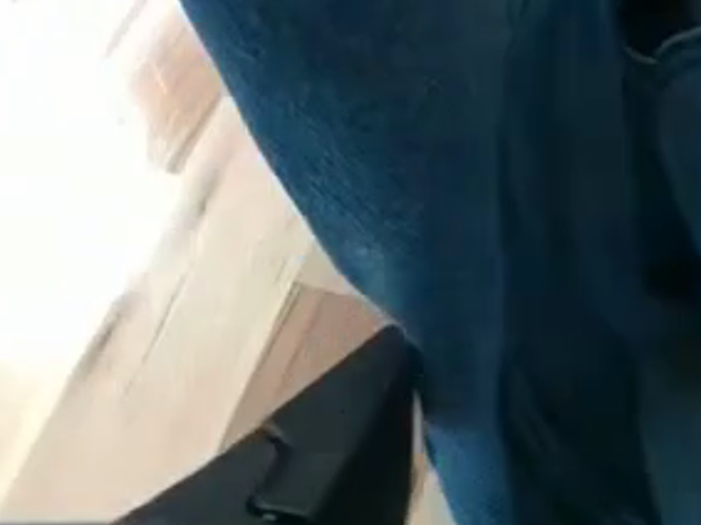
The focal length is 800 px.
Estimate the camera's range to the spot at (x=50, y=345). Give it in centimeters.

About 20.8 centimeters

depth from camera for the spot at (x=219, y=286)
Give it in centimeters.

About 19.5 centimeters

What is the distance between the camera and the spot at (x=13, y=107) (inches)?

About 10.0 inches

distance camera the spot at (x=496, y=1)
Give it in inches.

About 3.9 inches

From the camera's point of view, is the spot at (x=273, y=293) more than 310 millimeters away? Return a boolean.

False

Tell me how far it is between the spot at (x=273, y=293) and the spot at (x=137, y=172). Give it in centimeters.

About 6.1 centimeters

